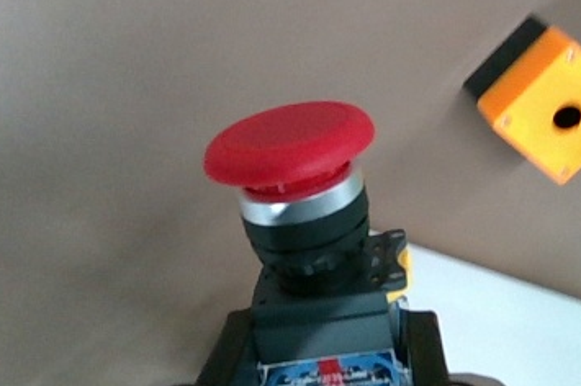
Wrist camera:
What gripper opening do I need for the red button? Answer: 39 mm
